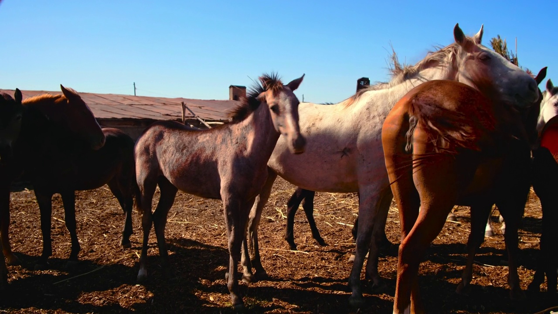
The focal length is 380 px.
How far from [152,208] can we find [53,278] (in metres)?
3.85

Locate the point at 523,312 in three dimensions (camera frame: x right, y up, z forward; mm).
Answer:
(2155, -1372, 3303)

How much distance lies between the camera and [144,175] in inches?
166

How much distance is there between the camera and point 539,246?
541 centimetres

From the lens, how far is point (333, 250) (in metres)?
5.29

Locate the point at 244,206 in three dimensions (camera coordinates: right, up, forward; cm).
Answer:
(-35, -51, 381)

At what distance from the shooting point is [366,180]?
3.72 meters

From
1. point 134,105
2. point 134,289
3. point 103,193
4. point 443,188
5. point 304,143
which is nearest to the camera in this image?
point 443,188

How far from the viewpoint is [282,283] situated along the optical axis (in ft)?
13.5

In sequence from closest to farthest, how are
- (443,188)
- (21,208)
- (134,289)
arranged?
1. (443,188)
2. (134,289)
3. (21,208)

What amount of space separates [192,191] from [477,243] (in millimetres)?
2983

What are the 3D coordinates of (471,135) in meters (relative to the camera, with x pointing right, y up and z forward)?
(1.23, 0.13, 2.39)

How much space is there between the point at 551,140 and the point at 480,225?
106cm

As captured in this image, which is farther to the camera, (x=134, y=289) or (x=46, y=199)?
(x=46, y=199)

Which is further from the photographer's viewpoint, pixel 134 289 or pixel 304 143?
pixel 134 289

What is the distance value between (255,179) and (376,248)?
1582 mm

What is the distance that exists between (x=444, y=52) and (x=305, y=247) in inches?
124

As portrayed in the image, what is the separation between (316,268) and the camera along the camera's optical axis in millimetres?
4570

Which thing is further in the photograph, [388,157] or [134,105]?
[134,105]

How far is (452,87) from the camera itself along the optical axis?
262 cm

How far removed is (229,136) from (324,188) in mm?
1216

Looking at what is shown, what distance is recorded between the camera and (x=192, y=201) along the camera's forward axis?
855cm

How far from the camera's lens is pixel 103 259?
194 inches
